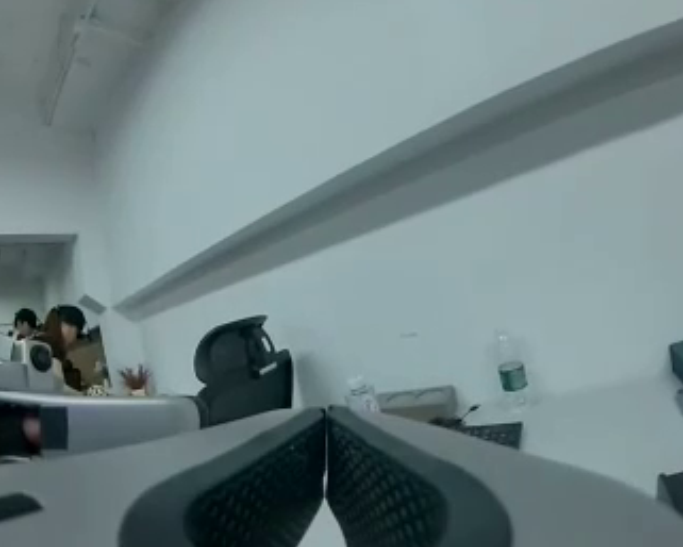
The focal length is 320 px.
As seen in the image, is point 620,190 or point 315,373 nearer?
point 620,190

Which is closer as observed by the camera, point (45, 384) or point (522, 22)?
point (45, 384)

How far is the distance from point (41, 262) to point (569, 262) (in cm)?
522.2

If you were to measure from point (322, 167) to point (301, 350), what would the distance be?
70.0 centimetres

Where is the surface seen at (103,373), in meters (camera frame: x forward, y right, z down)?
(2.619, -2.287, 0.999)

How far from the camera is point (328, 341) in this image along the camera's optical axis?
1.14m

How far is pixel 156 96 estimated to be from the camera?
4.950 ft

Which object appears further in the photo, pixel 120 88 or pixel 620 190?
pixel 120 88

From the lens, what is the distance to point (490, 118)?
697mm

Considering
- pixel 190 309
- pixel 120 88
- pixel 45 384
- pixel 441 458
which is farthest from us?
pixel 120 88

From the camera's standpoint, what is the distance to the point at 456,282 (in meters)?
0.86

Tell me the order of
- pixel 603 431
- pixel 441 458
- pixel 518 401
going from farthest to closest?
pixel 518 401, pixel 603 431, pixel 441 458

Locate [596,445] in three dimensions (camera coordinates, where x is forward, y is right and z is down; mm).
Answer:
(466, 467, 323)

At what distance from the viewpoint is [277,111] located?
0.98 m

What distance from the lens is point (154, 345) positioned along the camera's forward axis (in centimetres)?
210.2

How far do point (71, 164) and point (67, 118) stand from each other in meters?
0.40

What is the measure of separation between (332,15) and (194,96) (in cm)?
80.0

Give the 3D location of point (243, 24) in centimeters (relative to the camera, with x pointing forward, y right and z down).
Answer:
(104.3, -39.1, -99.5)

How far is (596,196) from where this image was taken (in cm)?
62.5

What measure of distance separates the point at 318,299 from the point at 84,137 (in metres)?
2.79

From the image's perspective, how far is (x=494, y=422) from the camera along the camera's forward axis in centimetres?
70.0

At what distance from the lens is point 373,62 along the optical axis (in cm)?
75.7

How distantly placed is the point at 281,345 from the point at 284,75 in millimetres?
1015
